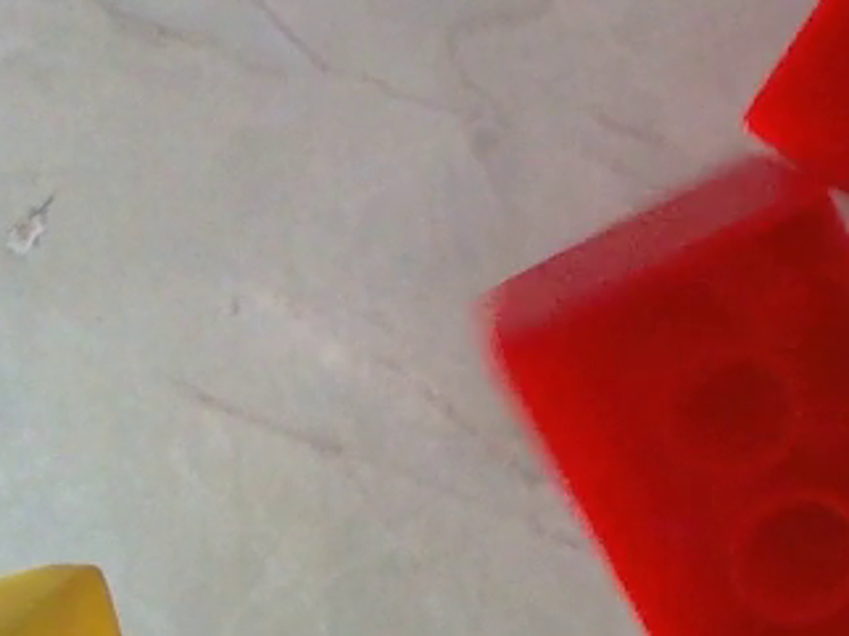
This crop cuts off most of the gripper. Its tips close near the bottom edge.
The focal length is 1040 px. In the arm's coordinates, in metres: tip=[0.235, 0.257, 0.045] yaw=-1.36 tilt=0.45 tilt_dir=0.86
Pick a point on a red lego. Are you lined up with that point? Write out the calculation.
Red lego: at (705, 368)
Going straight down, the gripper lands at: (581, 560)
Error right in the image ≈ 0.011 m
Error up in the image ≈ 0.020 m
Image right, in the arm's axes = (cos(yaw), sin(yaw)) = (cos(-1.36), sin(-1.36)) = (0.209, -0.978)
Image up, in the arm's axes = (-sin(yaw), cos(yaw)) = (0.978, 0.209)
Move = error right × image right + error up × image up = 0.011 × (0.209, -0.978) + 0.020 × (0.978, 0.209) = (0.022, -0.007) m
Goal = tip + move = (0.235, 0.257) + (0.022, -0.007) = (0.257, 0.250) m
Length of the move = √(0.022² + (-0.007)²) = 0.023 m
Lined up (within 0.02 m)? 0.023 ≥ 0.02, so no
